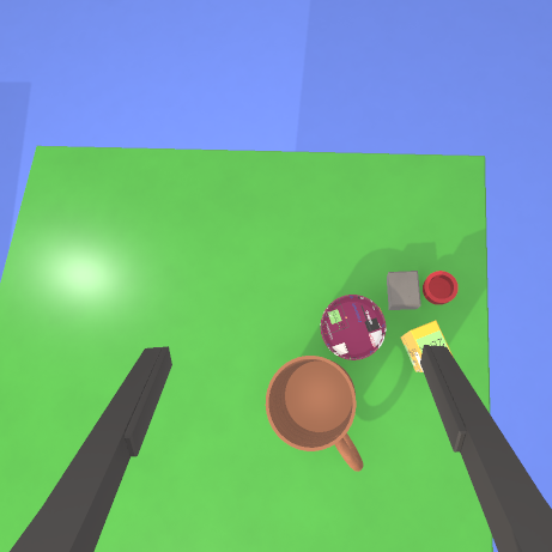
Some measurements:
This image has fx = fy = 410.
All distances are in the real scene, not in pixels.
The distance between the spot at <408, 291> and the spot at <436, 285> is 46 millimetres.
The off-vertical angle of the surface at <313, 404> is 90 deg.
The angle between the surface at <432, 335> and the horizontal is 0 deg.
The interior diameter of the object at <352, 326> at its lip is 72 millimetres.
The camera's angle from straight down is 16 deg.
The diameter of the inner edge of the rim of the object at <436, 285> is 28 millimetres.
